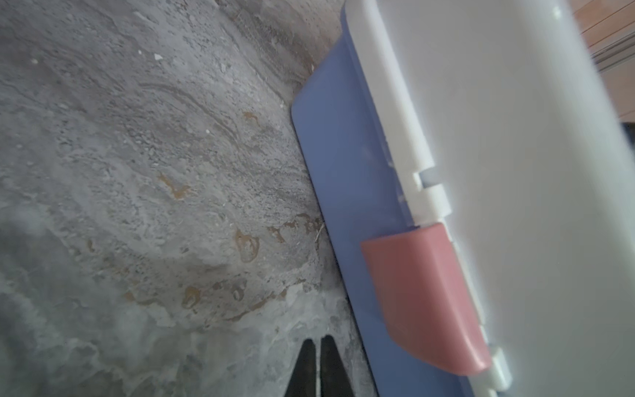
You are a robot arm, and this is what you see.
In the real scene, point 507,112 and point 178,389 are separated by 16 cm, point to point.
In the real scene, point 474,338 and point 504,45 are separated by 10 cm, point to point.
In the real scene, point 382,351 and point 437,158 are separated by 11 cm, point to point.
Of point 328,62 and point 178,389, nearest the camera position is point 178,389.
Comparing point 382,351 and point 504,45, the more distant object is point 382,351.
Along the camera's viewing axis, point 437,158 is 10 cm out.
